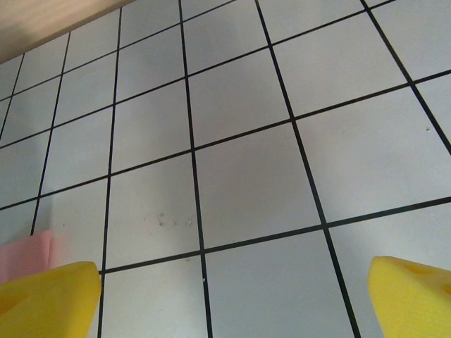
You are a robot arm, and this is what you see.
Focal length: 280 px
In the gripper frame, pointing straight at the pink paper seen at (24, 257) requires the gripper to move down.
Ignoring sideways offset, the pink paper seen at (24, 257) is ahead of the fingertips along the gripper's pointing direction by 15 centimetres.
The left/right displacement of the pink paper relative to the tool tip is 22 centimetres to the left.
